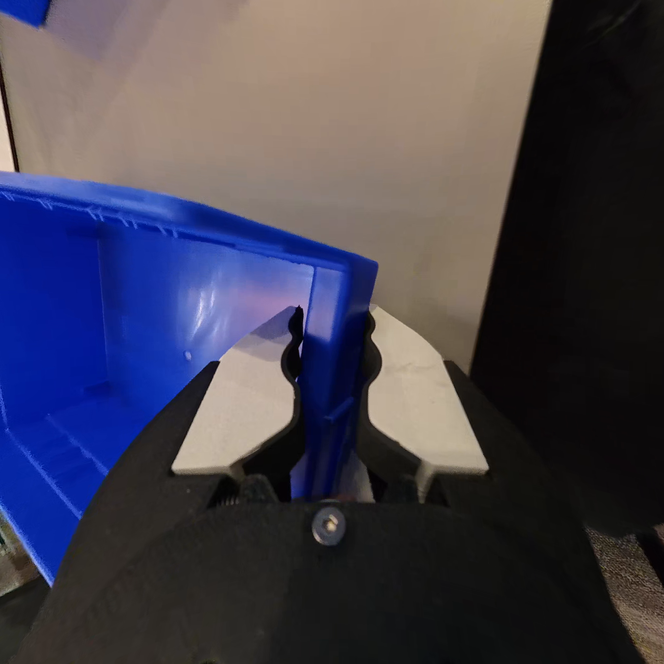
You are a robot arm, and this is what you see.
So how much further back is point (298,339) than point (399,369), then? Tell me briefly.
Point (298,339) is farther by 31 millimeters.

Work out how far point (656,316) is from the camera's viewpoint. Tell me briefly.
About 112 millimeters from the camera.

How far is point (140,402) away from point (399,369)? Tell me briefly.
approx 285 millimeters

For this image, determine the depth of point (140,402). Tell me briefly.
About 274 millimeters from the camera.

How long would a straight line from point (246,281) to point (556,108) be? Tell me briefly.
Estimated: 169 millimeters.

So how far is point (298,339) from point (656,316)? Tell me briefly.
It's about 145 millimeters.

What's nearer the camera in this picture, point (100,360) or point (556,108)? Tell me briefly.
I'd say point (556,108).

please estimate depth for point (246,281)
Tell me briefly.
179 millimeters from the camera.

